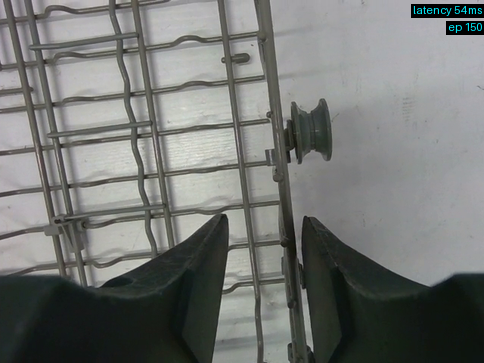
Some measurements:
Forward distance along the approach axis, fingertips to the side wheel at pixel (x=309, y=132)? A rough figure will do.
27 millimeters.
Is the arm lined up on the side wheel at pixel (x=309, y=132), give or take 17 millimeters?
No.
